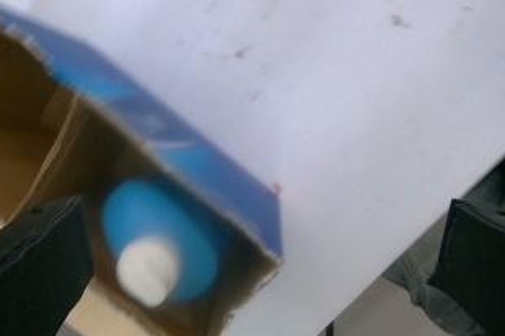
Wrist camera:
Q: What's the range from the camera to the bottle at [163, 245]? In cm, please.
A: Depth: 18.9 centimeters.
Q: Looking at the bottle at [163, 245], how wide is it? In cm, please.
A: My estimate is 8.6 centimeters.
